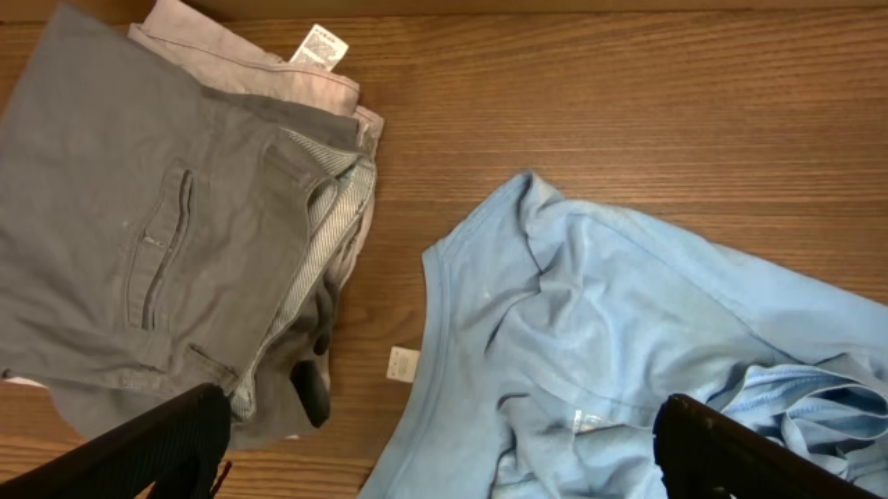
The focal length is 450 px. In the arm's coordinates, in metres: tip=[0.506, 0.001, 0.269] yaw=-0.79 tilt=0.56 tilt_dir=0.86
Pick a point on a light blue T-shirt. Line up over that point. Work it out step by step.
Light blue T-shirt: pixel (600, 313)
Where the gripper would land: (461, 328)
Offset right in the image: about 0.109 m
Offset up in the image: about 0.012 m
Image right, in the arm's axes = (cos(yaw), sin(yaw)) = (cos(-0.79), sin(-0.79)) = (0.704, -0.710)
Image up, in the arm's axes = (-sin(yaw), cos(yaw)) = (0.710, 0.704)
Move = offset right * image right + offset up * image up = 0.109 * (0.704, -0.710) + 0.012 * (0.710, 0.704) = (0.085, -0.069) m
Goal = tip + move = (0.506, 0.001) + (0.085, -0.069) = (0.591, -0.068) m
Length of the move = sqrt(0.085^2 + (-0.069)^2) = 0.109 m
Lined up before moving (within 0.02 m)? 0.109 >= 0.02, so no
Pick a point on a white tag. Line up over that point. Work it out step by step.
White tag: pixel (322, 50)
Where the gripper would land: (461, 328)
Offset right in the image: about -0.122 m
Offset up in the image: about 0.239 m
Image right, in the arm's axes = (cos(yaw), sin(yaw)) = (cos(-0.79), sin(-0.79)) = (0.704, -0.710)
Image up, in the arm's axes = (-sin(yaw), cos(yaw)) = (0.710, 0.704)
Move = offset right * image right + offset up * image up = -0.122 * (0.704, -0.710) + 0.239 * (0.710, 0.704) = (0.084, 0.255) m
Goal = tip + move = (0.506, 0.001) + (0.084, 0.255) = (0.590, 0.256) m
Length of the move = sqrt(0.084^2 + 0.255^2) = 0.268 m
Lined up before moving (within 0.02 m)? 0.268 >= 0.02, so no
